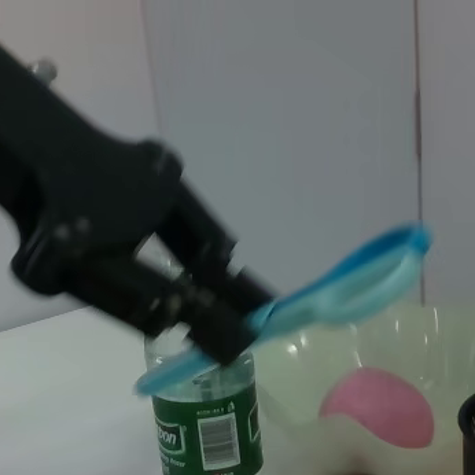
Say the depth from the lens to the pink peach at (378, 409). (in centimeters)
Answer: About 47.7 cm.
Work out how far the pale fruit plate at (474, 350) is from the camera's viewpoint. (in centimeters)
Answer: About 57.5 cm.
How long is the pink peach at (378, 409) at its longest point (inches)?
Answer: About 2.3 in.
